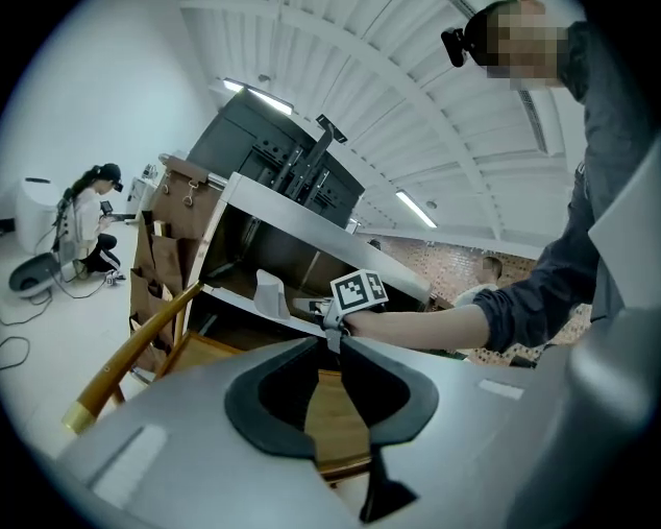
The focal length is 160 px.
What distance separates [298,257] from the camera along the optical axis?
0.85 meters

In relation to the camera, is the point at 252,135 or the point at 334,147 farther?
the point at 334,147

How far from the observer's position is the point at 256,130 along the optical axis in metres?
0.71

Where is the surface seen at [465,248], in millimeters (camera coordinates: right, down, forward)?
(2976, -343, 2833)

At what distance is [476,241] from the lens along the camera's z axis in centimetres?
263.0

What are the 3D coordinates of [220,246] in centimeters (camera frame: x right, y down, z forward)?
(-35.5, -5.7, 44.7)

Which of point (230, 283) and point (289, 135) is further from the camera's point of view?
point (289, 135)

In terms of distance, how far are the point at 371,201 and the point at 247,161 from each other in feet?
13.38

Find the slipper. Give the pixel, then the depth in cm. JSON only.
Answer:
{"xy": [268, 292], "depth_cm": 47.9}

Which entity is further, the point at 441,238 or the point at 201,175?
the point at 441,238

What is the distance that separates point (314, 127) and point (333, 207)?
249.7 cm

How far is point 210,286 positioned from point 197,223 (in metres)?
0.18

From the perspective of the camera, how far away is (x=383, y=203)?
411.0 cm

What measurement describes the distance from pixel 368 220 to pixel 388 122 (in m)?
3.24

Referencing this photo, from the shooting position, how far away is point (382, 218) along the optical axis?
454.6 centimetres

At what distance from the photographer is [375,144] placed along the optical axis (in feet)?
7.55

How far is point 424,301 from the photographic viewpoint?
558mm

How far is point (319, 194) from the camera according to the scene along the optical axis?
101.1cm
